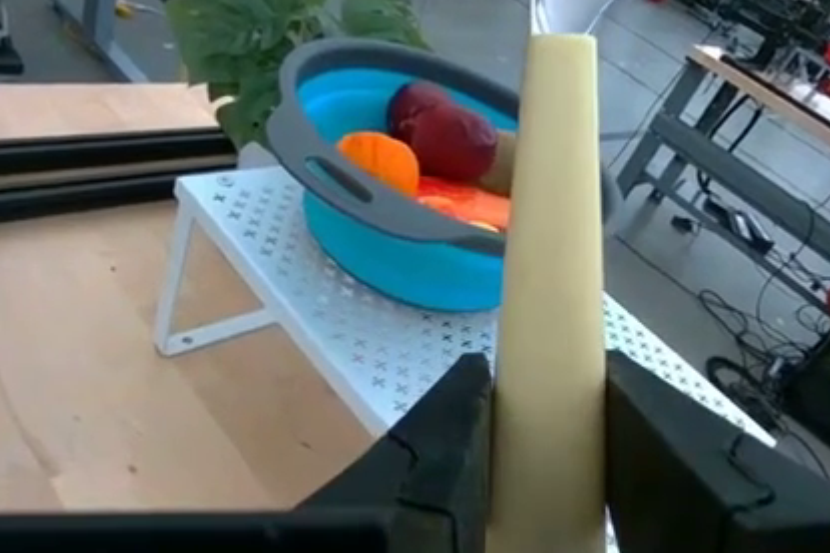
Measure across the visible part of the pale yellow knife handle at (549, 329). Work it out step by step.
Actual size ≈ 1.5 cm
Endpoints: (500, 328), (603, 332)
Size in the image = √((603 − 500)² + (332 − 328)²) = 103 px
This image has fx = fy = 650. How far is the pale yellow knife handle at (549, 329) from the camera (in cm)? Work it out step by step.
Depth = focal length × actual size ÷ size in the image = 650 × 1.5 ÷ 103 = 9.5 cm
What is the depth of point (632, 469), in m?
0.081
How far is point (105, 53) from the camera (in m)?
2.286
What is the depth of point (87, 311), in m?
0.428
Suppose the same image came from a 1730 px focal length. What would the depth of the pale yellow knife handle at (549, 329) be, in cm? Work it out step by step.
Depth = focal length × actual size ÷ size in the image = 1730 × 1.5 ÷ 103 = 25.2 cm
